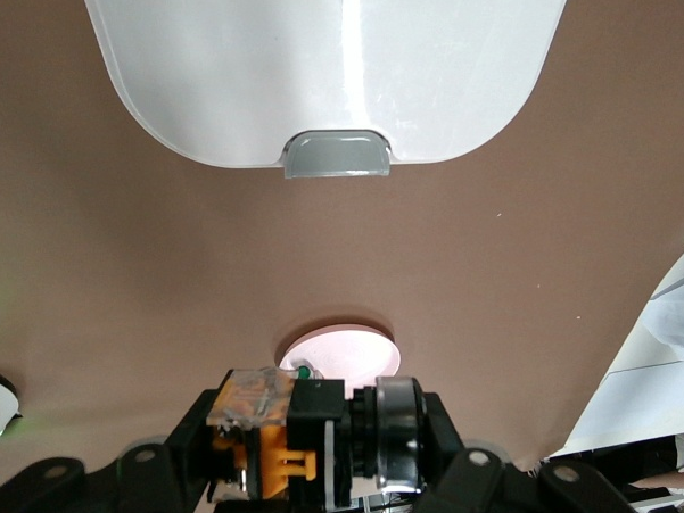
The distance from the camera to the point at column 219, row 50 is 22 centimetres.
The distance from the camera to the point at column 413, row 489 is 13 centimetres.
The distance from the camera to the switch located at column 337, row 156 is 26 centimetres.
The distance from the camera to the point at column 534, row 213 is 53 centimetres.
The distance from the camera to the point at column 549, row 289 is 63 centimetres.
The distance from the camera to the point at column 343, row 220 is 49 centimetres.
